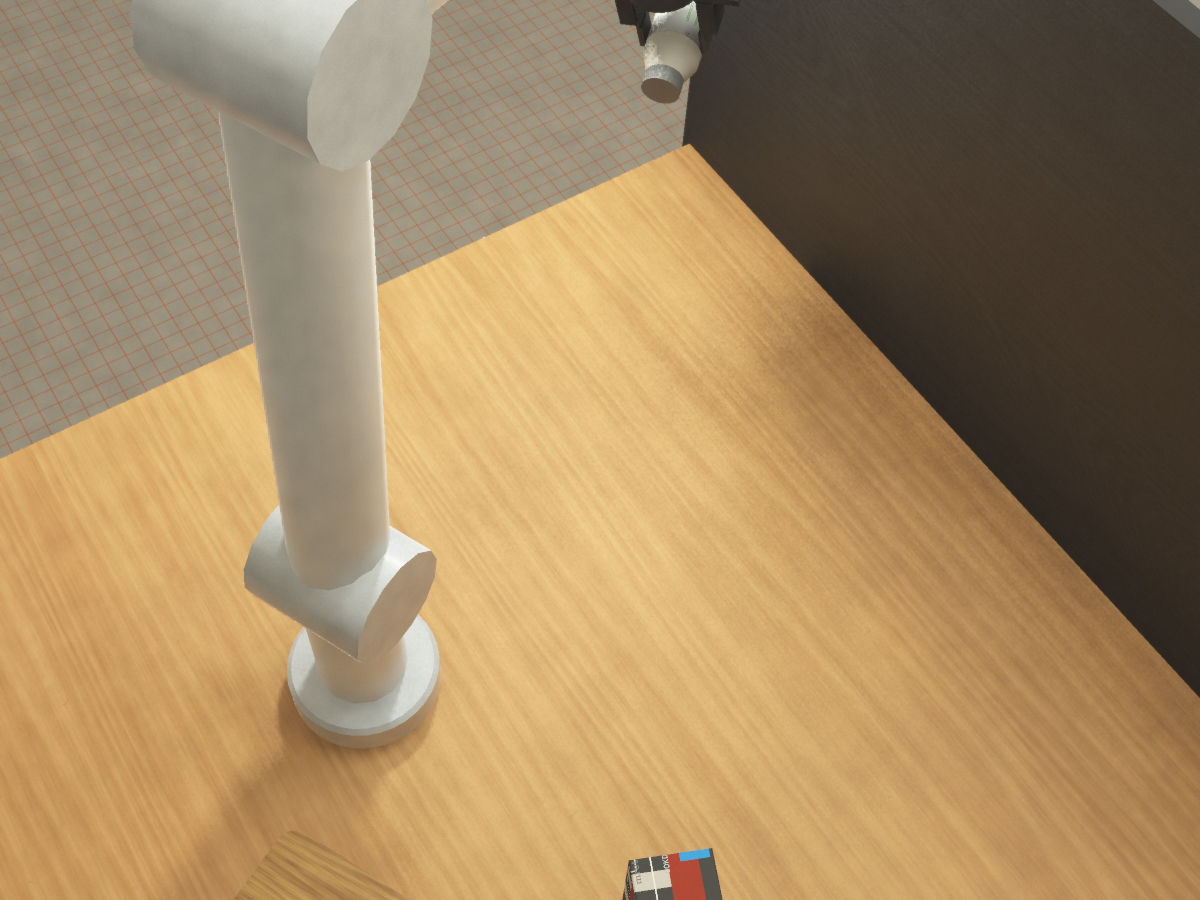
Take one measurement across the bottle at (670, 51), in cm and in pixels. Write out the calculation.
Real span ≈ 4.4 cm
Endpoints: (643, 50), (701, 54)
Span in pixels = √((701 − 643)² + (54 − 50)²) = 58 px
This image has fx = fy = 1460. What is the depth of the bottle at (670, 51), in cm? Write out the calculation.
Depth = focal length × real span ÷ span in pixels = 1460 × 4.4 ÷ 58 = 110.8 cm
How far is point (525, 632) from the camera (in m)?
1.23
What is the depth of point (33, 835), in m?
1.12
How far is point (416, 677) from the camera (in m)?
1.17
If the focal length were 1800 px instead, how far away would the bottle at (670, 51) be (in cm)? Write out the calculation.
Depth = focal length × real span ÷ span in pixels = 1800 × 4.4 ÷ 58 = 136.6 cm
